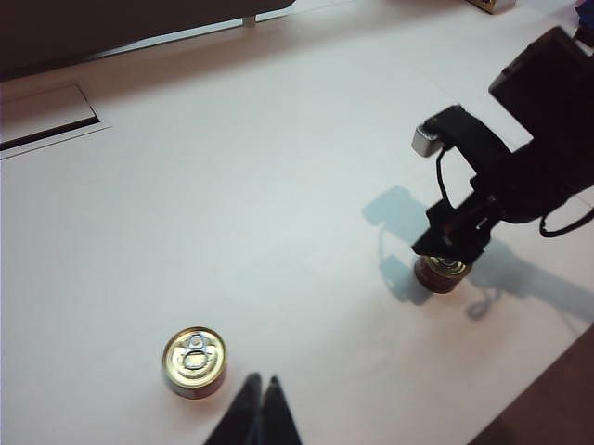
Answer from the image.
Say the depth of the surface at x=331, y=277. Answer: 47.6 centimeters
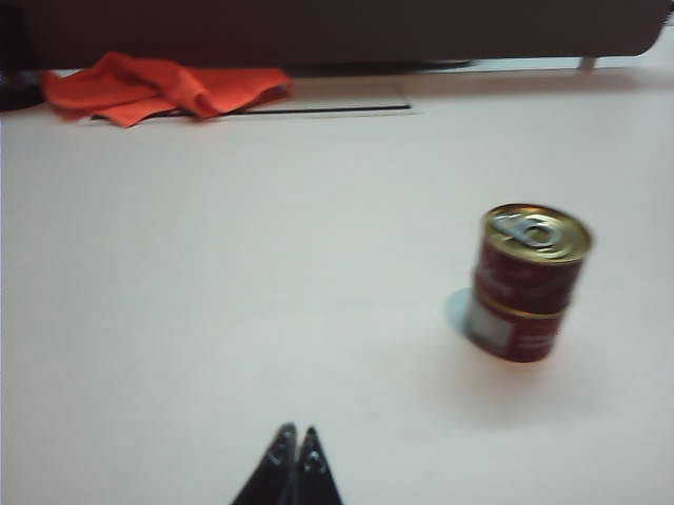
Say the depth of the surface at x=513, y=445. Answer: 23.0 centimeters
